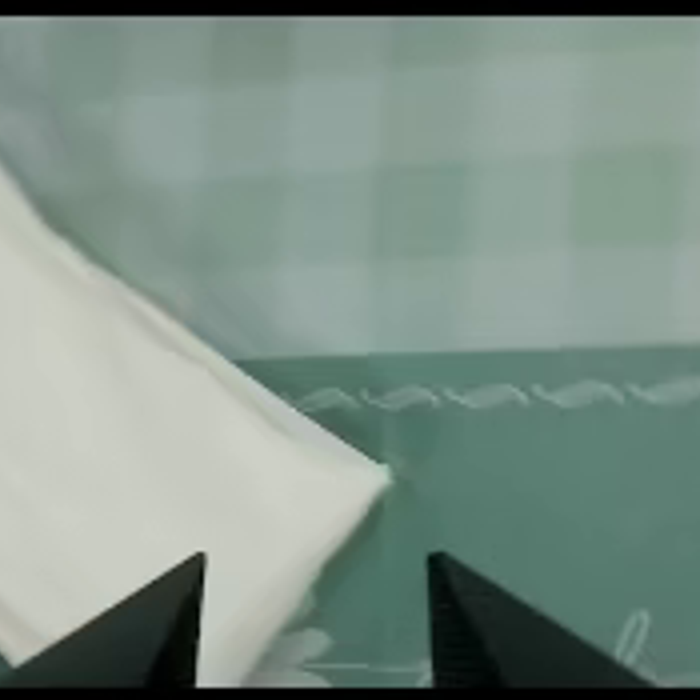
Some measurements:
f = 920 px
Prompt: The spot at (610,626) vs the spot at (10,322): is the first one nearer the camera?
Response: Yes

